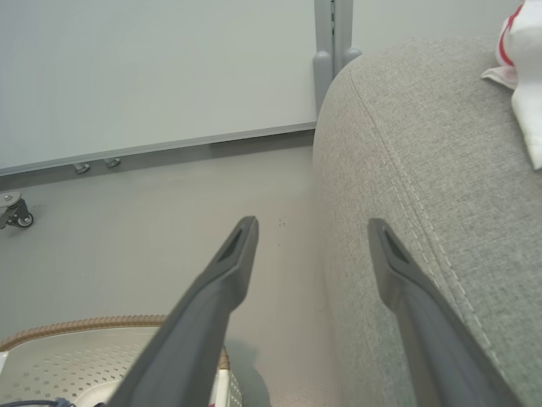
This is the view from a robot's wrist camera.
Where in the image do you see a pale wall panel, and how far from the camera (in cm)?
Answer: (x=139, y=74), 59.7 cm
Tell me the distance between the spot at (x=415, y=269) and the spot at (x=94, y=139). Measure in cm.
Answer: 79.6
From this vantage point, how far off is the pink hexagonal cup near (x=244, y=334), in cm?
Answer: not visible
